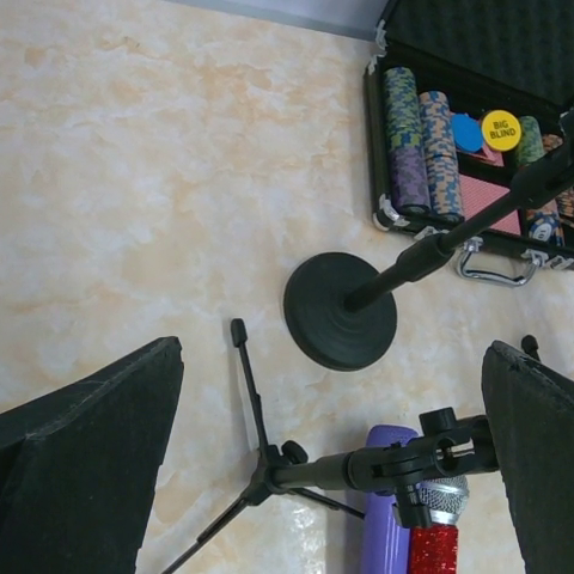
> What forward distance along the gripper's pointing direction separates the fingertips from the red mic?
5.1 cm
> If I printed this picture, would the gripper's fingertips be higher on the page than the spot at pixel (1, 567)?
yes
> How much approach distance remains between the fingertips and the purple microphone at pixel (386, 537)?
2.0 cm
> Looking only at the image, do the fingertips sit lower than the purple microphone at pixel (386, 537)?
no
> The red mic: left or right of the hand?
right
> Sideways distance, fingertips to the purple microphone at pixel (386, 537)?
right by 4.4 cm
